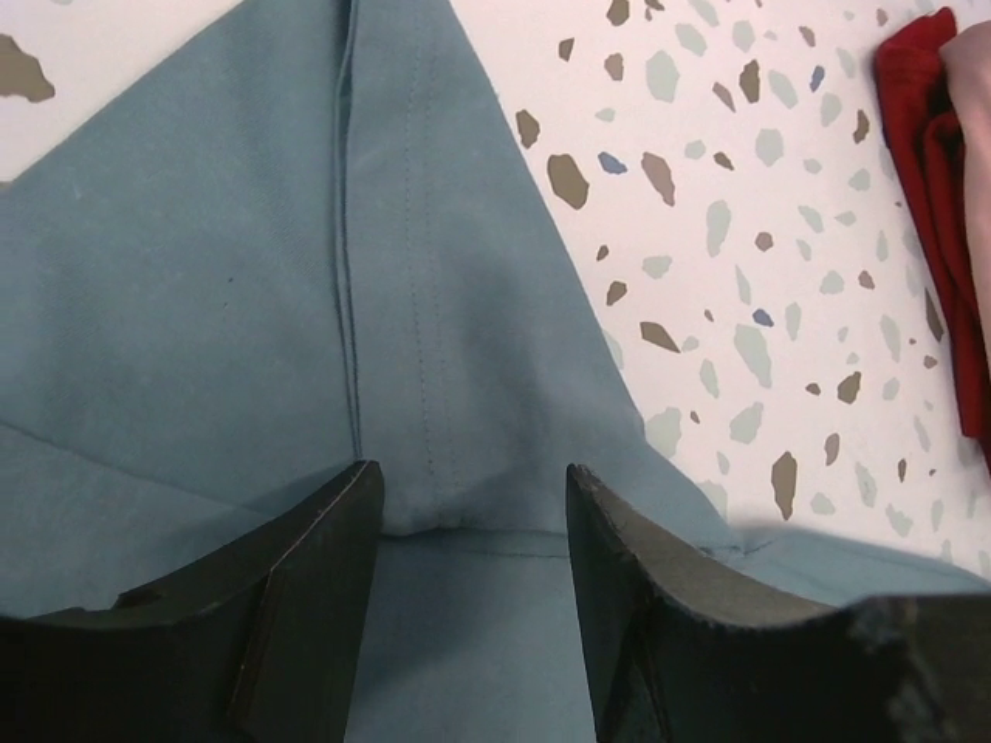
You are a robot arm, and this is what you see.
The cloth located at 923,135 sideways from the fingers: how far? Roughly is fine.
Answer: Right: 0.21 meters.
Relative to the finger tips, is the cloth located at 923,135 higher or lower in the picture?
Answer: Higher.
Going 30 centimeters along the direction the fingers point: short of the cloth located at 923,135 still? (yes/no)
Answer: No.
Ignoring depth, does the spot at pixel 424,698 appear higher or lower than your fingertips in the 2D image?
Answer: Lower.
